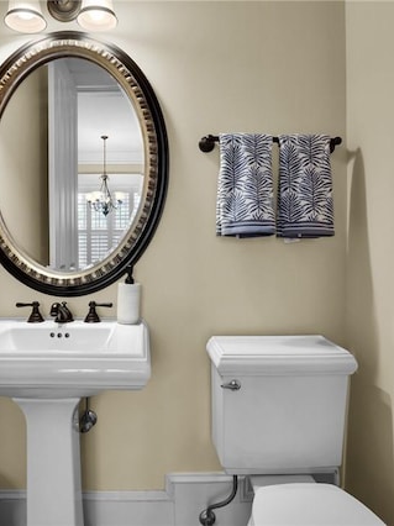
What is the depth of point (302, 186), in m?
1.433
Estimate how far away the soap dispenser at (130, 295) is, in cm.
148.8
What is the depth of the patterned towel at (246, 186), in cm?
141.9
